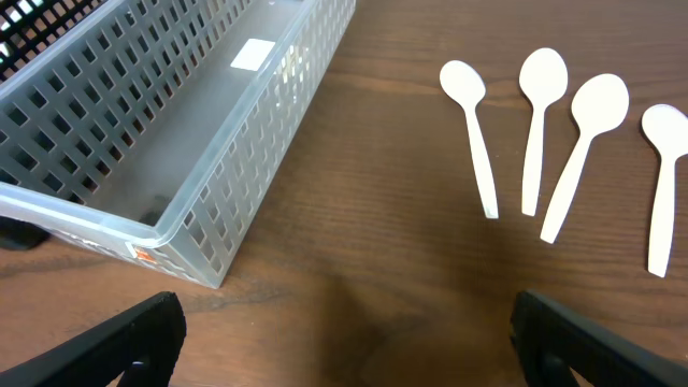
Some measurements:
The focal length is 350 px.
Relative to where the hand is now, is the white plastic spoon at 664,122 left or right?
Right.
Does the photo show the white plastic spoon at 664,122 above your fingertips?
Yes.
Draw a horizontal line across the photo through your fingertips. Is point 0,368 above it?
No.
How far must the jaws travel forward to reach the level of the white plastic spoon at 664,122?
Around 20cm.
